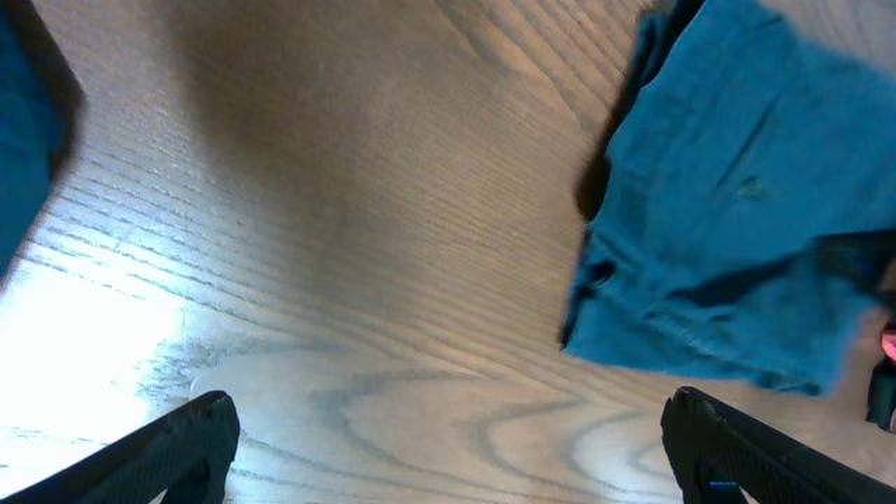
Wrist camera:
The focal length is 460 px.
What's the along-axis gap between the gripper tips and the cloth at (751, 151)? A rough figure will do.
0.32 meters in the pointing direction.
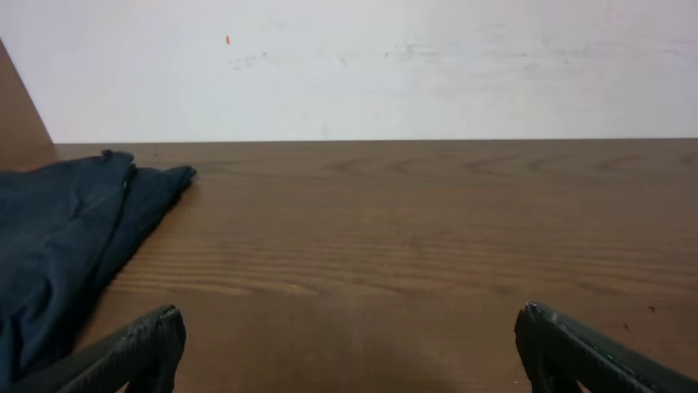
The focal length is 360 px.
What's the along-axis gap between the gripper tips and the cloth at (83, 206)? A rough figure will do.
0.26 meters in the pointing direction.
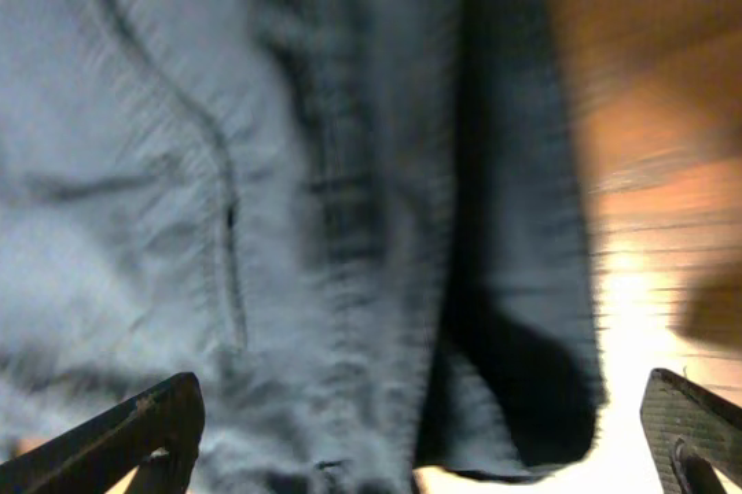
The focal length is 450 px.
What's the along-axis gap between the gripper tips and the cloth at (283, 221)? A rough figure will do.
0.07 meters in the pointing direction.
